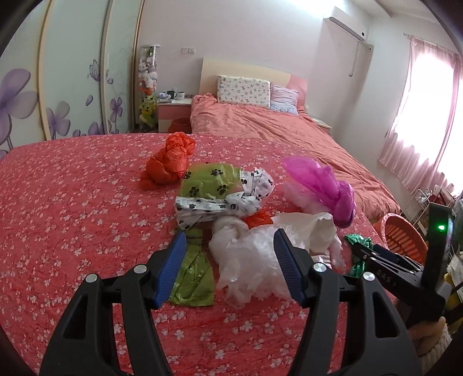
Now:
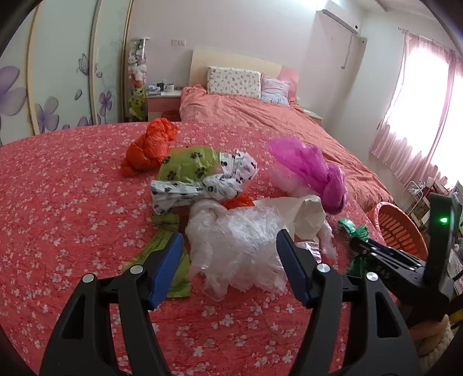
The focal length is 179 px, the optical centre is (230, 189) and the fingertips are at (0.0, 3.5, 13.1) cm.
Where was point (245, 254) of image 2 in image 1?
[268, 268]
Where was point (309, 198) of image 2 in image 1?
[323, 216]
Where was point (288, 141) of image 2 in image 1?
[303, 160]
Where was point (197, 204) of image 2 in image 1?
[220, 220]
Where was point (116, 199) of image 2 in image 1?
[138, 211]
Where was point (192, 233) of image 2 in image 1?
[217, 248]
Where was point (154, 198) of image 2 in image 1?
[179, 214]
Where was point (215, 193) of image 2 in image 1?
[237, 210]
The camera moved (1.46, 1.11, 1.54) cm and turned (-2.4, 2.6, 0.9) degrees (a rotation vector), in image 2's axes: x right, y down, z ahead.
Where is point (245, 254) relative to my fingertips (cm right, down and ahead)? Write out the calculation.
In image 1: (268, 268)
Lens distortion: too large to triangulate
Depth by eye ≈ 12.3 cm
Right of the camera ≈ 1.0 cm
Down from the camera ≈ 4.8 cm
Offset = (right, down, depth) - fingertips = (1.0, 4.8, 12.3) - (0.0, 3.5, 13.1) = (1.0, 1.3, -0.8) cm
Is that point where the fingertips would close? maybe
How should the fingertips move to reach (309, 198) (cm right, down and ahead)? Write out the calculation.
In image 1: (323, 216)
Lens distortion: too large to triangulate
Depth by eye ≈ 16.1 cm
Right of the camera ≈ 7.6 cm
Down from the camera ≈ 0.9 cm
Offset = (right, down, depth) - fingertips = (7.6, 0.9, 16.1) - (0.0, 3.5, 13.1) = (7.6, -2.6, 3.0) cm
Is that point where the fingertips would close? no
